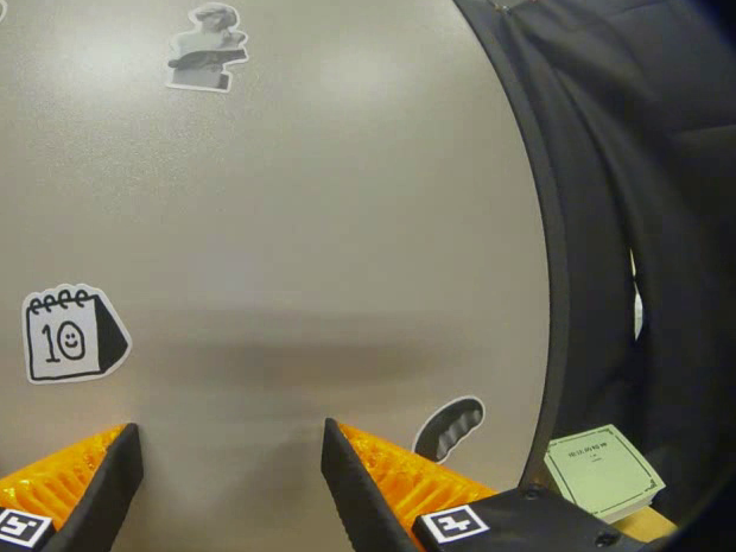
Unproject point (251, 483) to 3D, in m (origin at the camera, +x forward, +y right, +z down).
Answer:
(0.144, -0.044, 0.108)

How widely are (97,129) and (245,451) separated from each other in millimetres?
176

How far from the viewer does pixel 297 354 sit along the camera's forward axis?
0.512 feet

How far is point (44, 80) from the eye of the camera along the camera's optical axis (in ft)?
0.354

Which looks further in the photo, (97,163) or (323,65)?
(323,65)

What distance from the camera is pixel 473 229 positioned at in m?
0.205

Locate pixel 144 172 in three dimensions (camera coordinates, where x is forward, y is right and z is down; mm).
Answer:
(131, -89, -50)

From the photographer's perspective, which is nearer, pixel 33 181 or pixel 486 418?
pixel 33 181

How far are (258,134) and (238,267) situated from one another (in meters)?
0.069

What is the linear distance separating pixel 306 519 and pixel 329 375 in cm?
8.9

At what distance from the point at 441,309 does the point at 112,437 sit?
162 mm

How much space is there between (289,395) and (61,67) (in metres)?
0.212

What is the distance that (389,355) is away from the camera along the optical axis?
6.94 inches

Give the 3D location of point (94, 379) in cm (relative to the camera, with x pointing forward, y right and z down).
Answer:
(11.7, -10.5, 5.0)

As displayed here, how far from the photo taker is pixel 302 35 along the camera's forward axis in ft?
0.561

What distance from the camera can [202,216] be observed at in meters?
0.141

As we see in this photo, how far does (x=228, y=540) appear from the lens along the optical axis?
13.7 centimetres

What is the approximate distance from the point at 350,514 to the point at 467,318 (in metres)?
0.125

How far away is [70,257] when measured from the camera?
115 millimetres

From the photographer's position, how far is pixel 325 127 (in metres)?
0.170
